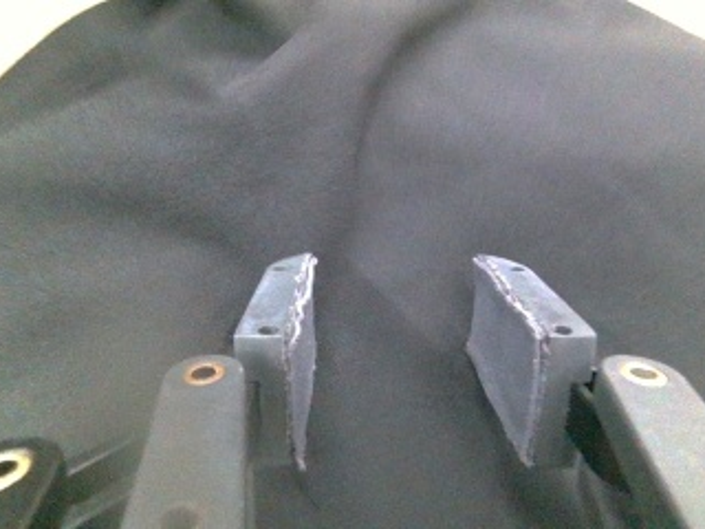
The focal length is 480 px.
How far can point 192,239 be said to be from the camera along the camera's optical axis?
0.162 m

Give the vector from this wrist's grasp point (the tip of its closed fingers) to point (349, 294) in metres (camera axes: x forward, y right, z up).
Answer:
(0.042, -0.010, -0.003)

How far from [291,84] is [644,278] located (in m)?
0.140

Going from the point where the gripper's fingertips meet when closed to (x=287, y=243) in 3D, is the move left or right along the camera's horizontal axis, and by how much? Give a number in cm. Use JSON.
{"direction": "left", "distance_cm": 3.1}

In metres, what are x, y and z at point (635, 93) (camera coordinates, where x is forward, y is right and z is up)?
(0.182, 0.109, 0.066)

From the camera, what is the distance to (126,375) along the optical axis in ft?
0.443

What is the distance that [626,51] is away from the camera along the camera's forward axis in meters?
0.191

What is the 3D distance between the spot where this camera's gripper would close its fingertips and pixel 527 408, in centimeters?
4.3

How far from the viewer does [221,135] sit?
0.559 feet

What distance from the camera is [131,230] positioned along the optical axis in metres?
0.159

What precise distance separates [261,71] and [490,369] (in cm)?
14.0

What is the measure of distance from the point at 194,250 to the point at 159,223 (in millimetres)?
15

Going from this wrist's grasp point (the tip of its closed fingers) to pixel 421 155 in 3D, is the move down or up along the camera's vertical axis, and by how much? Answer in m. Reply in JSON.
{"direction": "up", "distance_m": 0.047}

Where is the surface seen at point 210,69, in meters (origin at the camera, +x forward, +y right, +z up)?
(0.184, -0.055, 0.075)

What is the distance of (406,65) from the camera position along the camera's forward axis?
192 millimetres

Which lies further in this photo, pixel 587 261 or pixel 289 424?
pixel 587 261

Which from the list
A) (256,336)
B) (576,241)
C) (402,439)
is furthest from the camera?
(576,241)

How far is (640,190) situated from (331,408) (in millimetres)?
131

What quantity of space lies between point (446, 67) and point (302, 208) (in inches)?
3.35

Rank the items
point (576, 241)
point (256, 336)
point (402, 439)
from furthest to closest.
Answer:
point (576, 241) → point (402, 439) → point (256, 336)

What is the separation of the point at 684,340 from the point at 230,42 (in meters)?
0.193

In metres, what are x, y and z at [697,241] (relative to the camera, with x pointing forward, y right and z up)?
(0.158, 0.114, 0.008)

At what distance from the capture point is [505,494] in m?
0.107

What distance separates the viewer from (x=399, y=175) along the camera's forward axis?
177 mm

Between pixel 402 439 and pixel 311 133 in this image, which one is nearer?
pixel 402 439

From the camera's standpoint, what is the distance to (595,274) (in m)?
0.162

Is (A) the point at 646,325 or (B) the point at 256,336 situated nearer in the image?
(B) the point at 256,336
